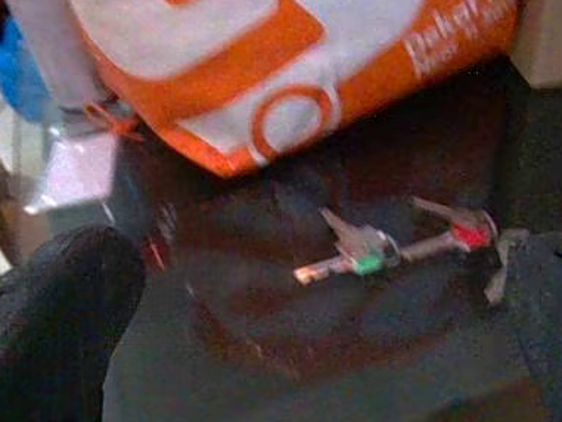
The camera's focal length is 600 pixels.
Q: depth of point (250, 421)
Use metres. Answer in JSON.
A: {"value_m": 0.287}
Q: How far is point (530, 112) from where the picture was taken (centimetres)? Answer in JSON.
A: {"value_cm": 41.8}
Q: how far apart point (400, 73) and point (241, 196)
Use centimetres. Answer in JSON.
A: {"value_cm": 13.5}
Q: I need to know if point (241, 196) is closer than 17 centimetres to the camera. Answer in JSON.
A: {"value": false}
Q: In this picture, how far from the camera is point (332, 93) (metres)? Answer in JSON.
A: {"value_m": 0.389}
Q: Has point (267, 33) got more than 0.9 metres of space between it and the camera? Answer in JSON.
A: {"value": false}
